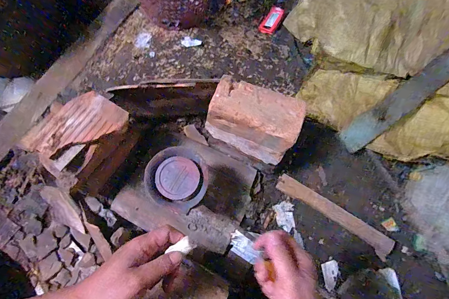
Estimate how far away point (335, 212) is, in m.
0.674
